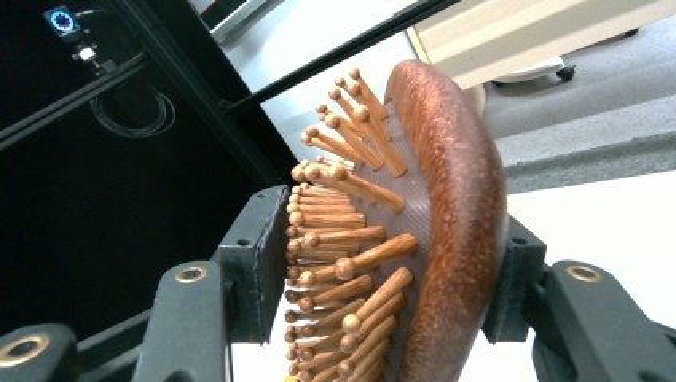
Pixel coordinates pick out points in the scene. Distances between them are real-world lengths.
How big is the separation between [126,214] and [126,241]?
0.309 feet

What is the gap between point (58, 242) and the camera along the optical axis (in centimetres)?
105.4

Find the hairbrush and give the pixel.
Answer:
[458,198]

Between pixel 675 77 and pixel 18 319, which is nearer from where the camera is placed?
pixel 18 319

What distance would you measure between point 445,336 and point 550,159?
1.37 m

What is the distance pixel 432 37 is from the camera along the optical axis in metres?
1.17

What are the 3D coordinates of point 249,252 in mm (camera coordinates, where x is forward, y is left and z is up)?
(79, 20, -14)

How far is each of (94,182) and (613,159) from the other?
167.2 centimetres

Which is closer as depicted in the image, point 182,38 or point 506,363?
point 506,363

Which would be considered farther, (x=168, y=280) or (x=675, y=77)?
(x=675, y=77)

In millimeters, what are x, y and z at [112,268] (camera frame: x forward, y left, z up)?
(1151, 752, -260)

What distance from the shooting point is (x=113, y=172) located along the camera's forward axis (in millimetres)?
1188

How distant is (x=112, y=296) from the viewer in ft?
3.73

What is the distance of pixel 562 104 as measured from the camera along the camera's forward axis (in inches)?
55.50

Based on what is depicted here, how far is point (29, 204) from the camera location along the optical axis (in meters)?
1.01

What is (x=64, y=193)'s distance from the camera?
107.8cm

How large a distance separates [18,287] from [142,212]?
0.39 m

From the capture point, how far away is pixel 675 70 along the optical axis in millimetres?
1223
